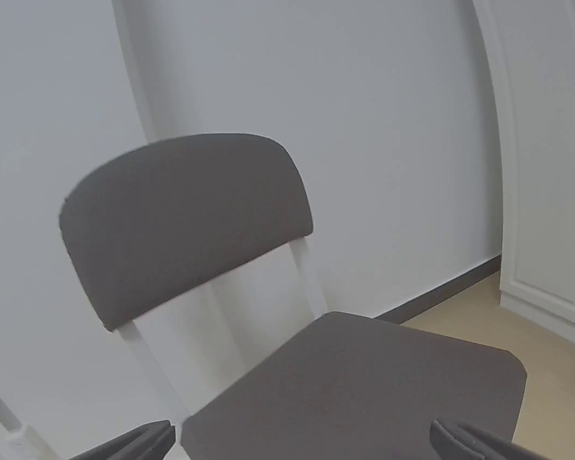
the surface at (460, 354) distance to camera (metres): 0.324
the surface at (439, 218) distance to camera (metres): 1.065
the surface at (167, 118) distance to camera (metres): 0.725
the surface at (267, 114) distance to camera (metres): 0.807
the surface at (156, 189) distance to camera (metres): 0.351
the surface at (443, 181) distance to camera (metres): 1.041
